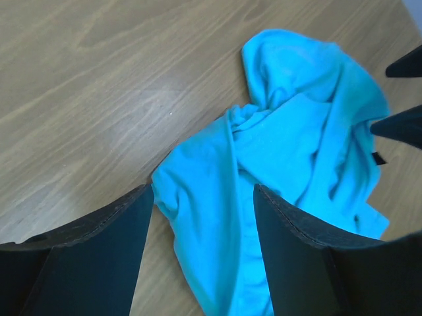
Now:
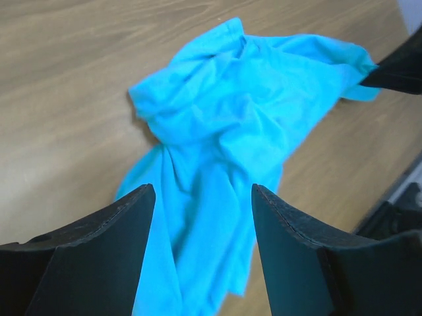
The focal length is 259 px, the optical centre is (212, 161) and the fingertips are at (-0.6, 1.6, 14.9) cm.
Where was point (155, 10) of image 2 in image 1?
[79, 140]
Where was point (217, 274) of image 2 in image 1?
out of view
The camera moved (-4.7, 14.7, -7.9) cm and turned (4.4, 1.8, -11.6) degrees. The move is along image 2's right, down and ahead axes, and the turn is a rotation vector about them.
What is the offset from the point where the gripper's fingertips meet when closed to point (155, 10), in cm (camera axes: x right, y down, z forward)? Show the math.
Match in image 1: (79, 140)
Lens distortion: small
With the camera's turn undone = (79, 140) rotated by (-4.4, -1.8, 11.6) degrees = (75, 132)
Disparity in y = 132 - 10 = 122 px
Pixels from centre = 132 - 161 = -29 px
Depth = (focal length * move down - pixels from centre * move ahead) / disparity = (259 * 14.7 - (-29) * (-7.9)) / 122 = (3807.3 - 229.1) / 122 = 3578.2 / 122 = 29.3 cm
Right of the camera ≈ -6.5 cm
Down from the camera ≈ -17.4 cm
From the fingertips = (right, down, depth) - fingertips = (-6.5, -17.4, 29.3) - (-0.6, 1.6, 14.9) = (-5.9, -19.0, 14.4) cm
Between the fingers? no
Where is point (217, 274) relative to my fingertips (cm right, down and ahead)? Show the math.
Match in image 1: out of view, so can't triangulate
Estimated depth ≈ 26.3 cm
Right of the camera = (x - centre x) * depth / focal length = (217 - 212) * 26.3 / 259 = 0.5 cm
Down from the camera = (y - centre y) * depth / focal length = (274 - 161) * 26.3 / 259 = 11.5 cm
From the fingertips = (right, down, depth) - fingertips = (0.5, 11.5, 26.3) - (-0.6, 1.6, 14.9) = (1.1, 9.9, 11.4) cm
Between the fingers? no
